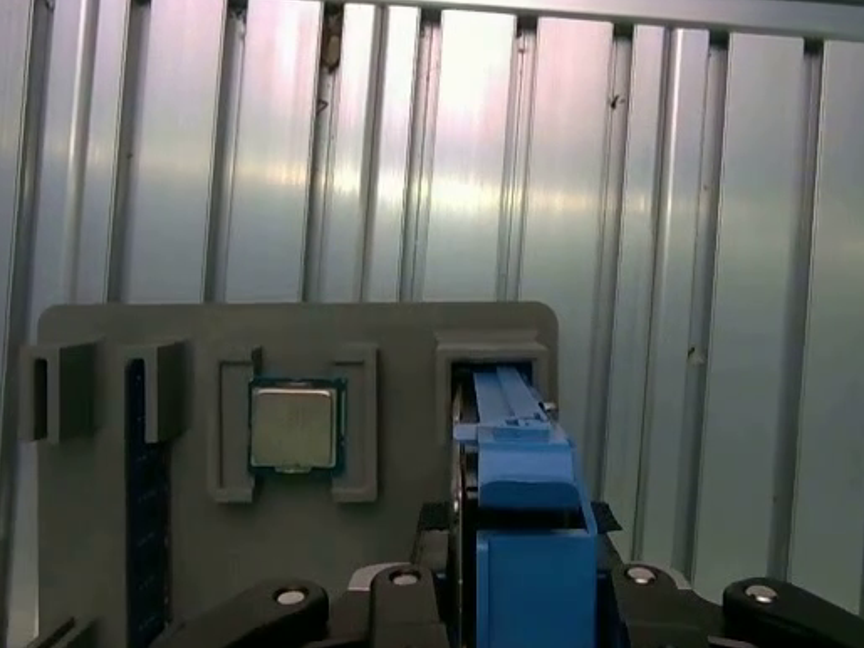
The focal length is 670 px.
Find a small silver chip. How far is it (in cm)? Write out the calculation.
Position in the image: (292, 417)
Opposite edges: (250, 428), (336, 428)
Apparent size = 336 - 250 = 86 px
Actual size ~ 3.2 cm
Distance = focal length * actual size / apparent size = 670 * 3.2 / 86 = 24.9 cm
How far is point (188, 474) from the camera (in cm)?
26.1
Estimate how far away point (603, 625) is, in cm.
11.7
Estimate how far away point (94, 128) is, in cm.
27.2
